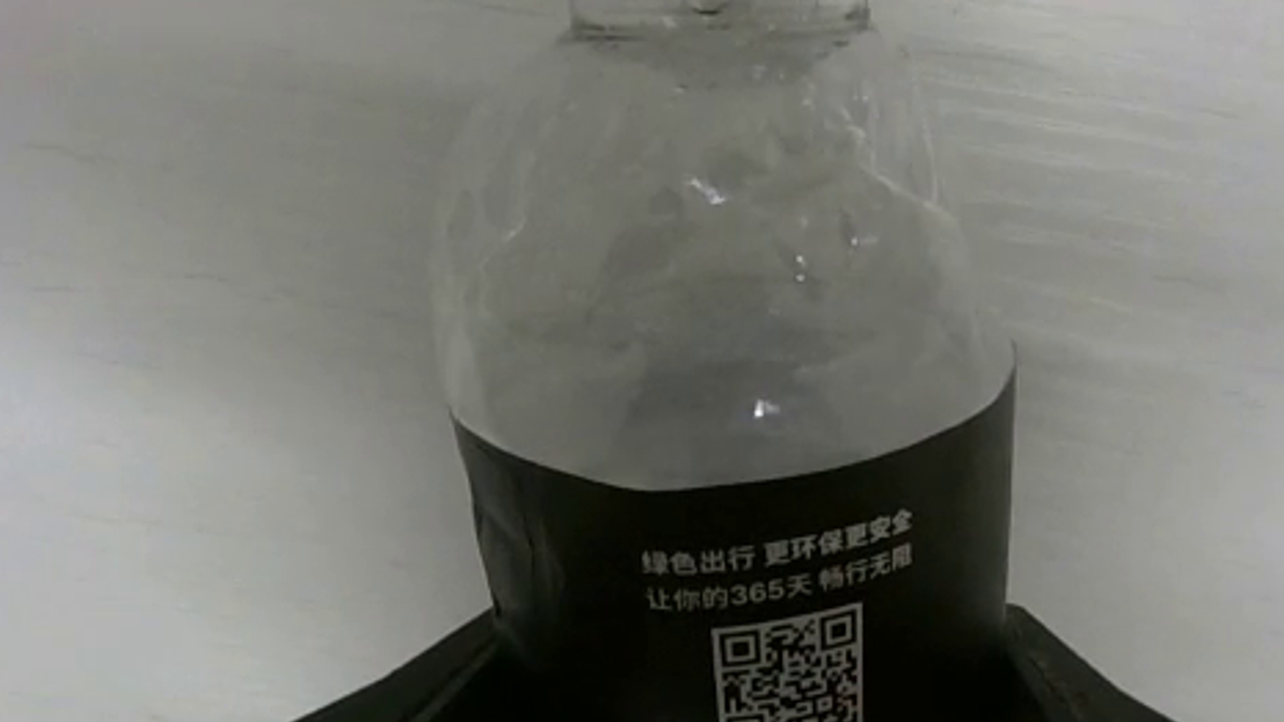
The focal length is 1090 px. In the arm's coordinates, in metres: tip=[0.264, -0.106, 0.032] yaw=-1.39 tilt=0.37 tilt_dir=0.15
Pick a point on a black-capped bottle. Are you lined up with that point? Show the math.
Black-capped bottle: at (742, 467)
Going straight down, the gripper lands at: (764, 625)
Offset right in the image ≈ 0.000 m
Offset up in the image ≈ 0.044 m
Image right, in the arm's axes = (cos(yaw), sin(yaw)) = (cos(-1.39), sin(-1.39)) = (0.180, -0.984)
Image up, in the arm's axes = (-sin(yaw), cos(yaw)) = (0.984, 0.180)
Move = offset right * image right + offset up * image up = 0.000 * (0.180, -0.984) + 0.044 * (0.984, 0.180) = (0.043, 0.008) m
Target = tip + move = (0.264, -0.106) + (0.043, 0.008) = (0.307, -0.098) m
Length of the move = sqrt(0.043^2 + 0.008^2) = 0.044 m
Lined up (within 0.02 m)? 0.044 >= 0.02, so no
